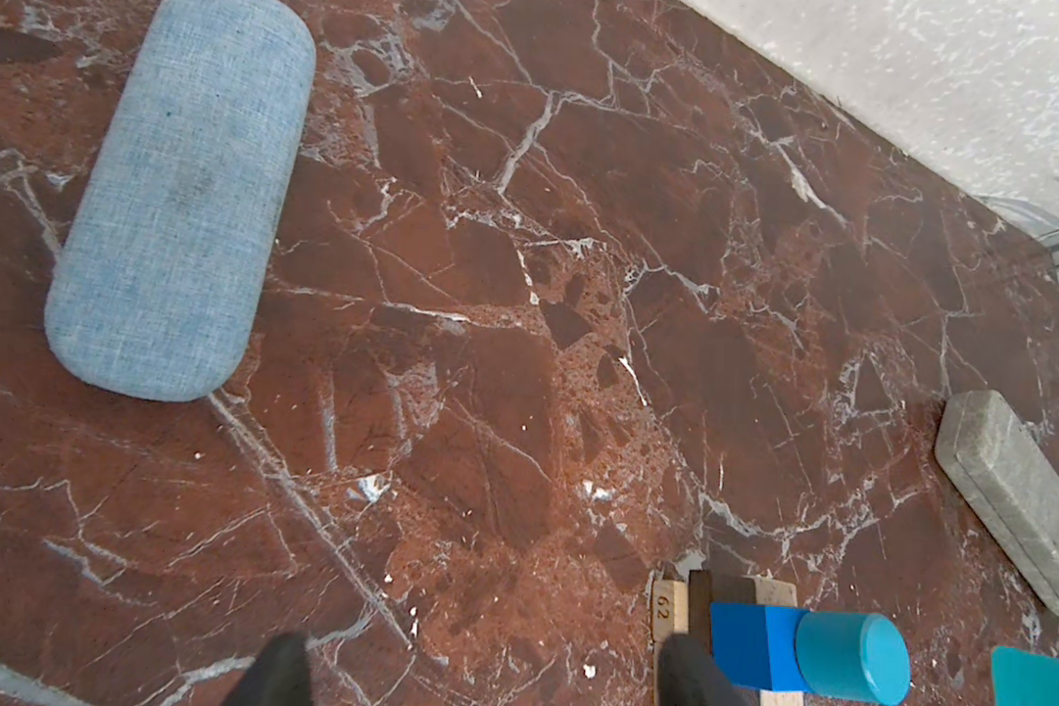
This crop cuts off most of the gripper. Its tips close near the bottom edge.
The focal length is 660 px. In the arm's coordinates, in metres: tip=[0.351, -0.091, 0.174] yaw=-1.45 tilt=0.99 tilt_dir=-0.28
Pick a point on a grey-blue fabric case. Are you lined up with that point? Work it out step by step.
Grey-blue fabric case: at (154, 299)
Spot straight below the gripper: (240, 642)
Offset right in the picture ≈ -0.047 m
Offset up in the picture ≈ 0.094 m
Picture right, in the arm's axes = (cos(yaw), sin(yaw)) = (cos(-1.45), sin(-1.45)) = (0.121, -0.993)
Picture up, in the arm's axes = (-sin(yaw), cos(yaw)) = (0.993, 0.121)
Move = offset right * picture right + offset up * picture up = -0.047 * (0.121, -0.993) + 0.094 * (0.993, 0.121) = (0.088, 0.058) m
Goal = tip + move = (0.351, -0.091) + (0.088, 0.058) = (0.439, -0.033) m
Distance to move = sqrt(0.088^2 + 0.058^2) = 0.105 m
Lined up (within 0.02 m)? 0.105 >= 0.02, so no
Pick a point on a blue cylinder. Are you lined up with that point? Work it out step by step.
Blue cylinder: at (852, 650)
Spot straight below the gripper: (240, 642)
Offset right in the picture ≈ 0.208 m
Offset up in the picture ≈ -0.005 m
Picture right, in the arm's axes = (cos(yaw), sin(yaw)) = (cos(-1.45), sin(-1.45)) = (0.121, -0.993)
Picture up, in the arm's axes = (-sin(yaw), cos(yaw)) = (0.993, 0.121)
Move = offset right * picture right + offset up * picture up = 0.208 * (0.121, -0.993) + (-0.005) * (0.993, 0.121) = (0.020, -0.207) m
Goal = tip + move = (0.351, -0.091) + (0.020, -0.207) = (0.371, -0.298) m
Distance to move = sqrt(0.020^2 + (-0.207)^2) = 0.208 m
Lined up (within 0.02 m)? 0.208 >= 0.02, so no
